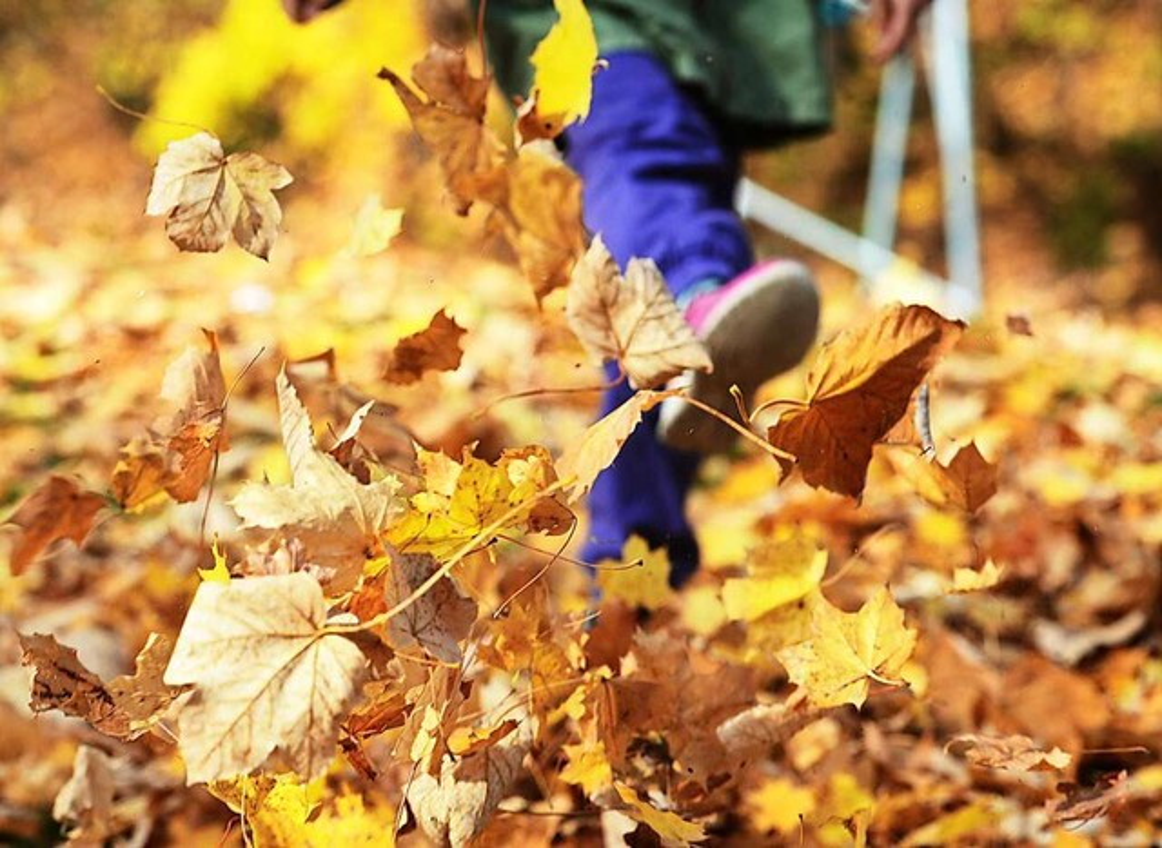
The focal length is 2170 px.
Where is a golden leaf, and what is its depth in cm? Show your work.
Location: (262, 678)
Endpoints: (244, 772), (280, 576)
Size in pixels = √((280 - 244)² + (772 - 576)²) = 199 px
Real size ≈ 11.1 cm
Distance = focal length × real size / size in pixels = 2170 × 11.1 / 199 = 121.0 cm
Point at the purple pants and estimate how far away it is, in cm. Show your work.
Location: (689, 246)
Endpoints: (656, 60), (670, 580)
Size in pixels = √((670 - 656)² + (580 - 60)²) = 520 px
Real size ≈ 49.5 cm
Distance = focal length × real size / size in pixels = 2170 × 49.5 / 520 = 206.6 cm
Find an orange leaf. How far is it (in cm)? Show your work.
Location: (861, 394)
Endpoints: (803, 478), (928, 309)
Size in pixels = √((928 - 803)² + (478 - 309)²) = 210 px
Real size ≈ 13.1 cm
Distance = focal length × real size / size in pixels = 2170 × 13.1 / 210 = 135.4 cm
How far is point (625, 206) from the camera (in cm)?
199.3
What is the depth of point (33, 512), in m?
1.27
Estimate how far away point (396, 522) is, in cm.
131.0
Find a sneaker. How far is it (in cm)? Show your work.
Location: (741, 347)
Endpoints: (672, 447), (799, 264)
Size in pixels = √((799 - 672)² + (447 - 264)²) = 223 px
Real size ≈ 18.5 cm
Distance = focal length × real size / size in pixels = 2170 × 18.5 / 223 = 180.0 cm
